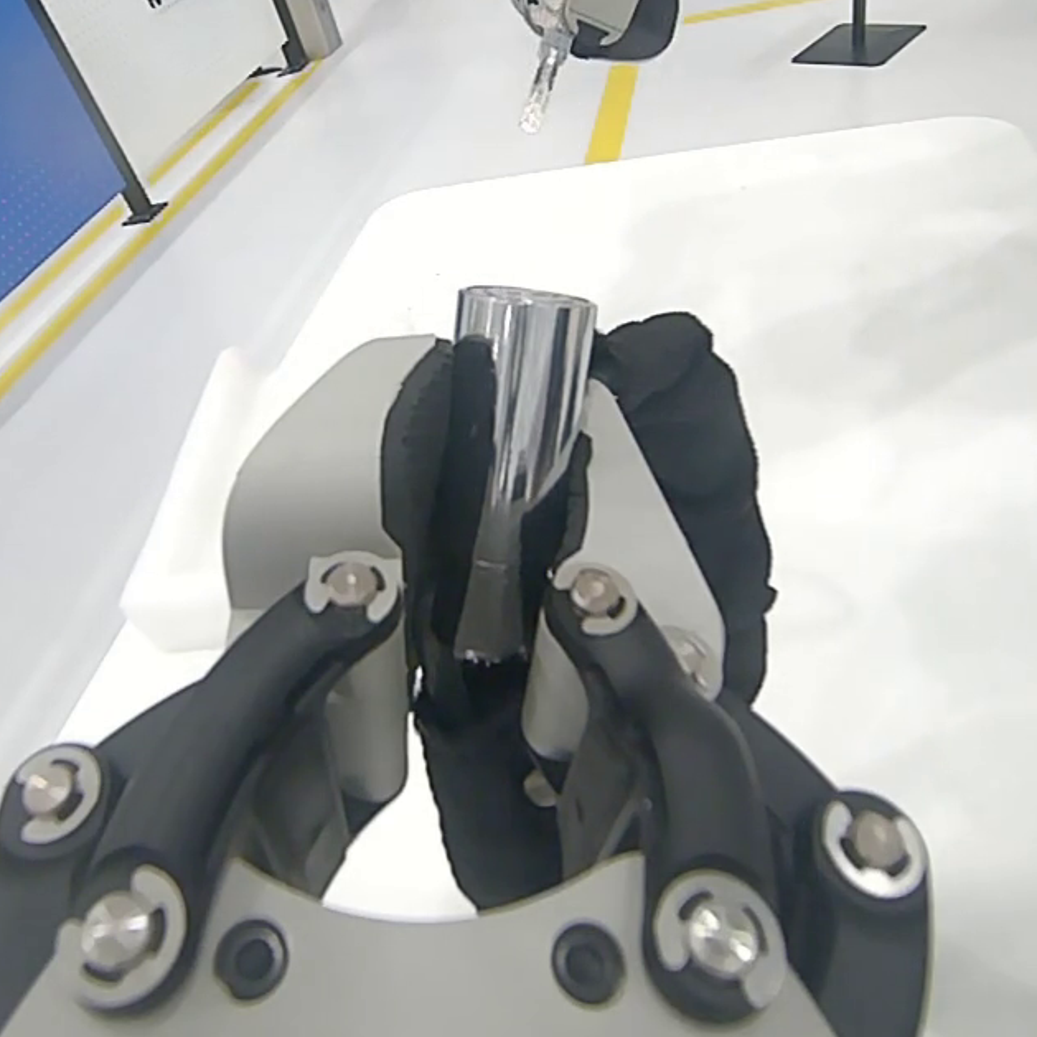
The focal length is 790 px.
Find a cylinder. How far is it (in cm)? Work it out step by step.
Location: (520, 340)
Edges: (491, 662), (529, 290)
Size in pixels = sqrt((529 - 491)^2 + (662 - 290)^2) = 374 px
Physical size: about 5.1 cm
Distance = focal length * physical size / size in pixels = 790 * 5.1 / 374 = 10.8 cm
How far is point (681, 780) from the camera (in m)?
0.069
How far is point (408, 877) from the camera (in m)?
0.338
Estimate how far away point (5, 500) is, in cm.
180.1
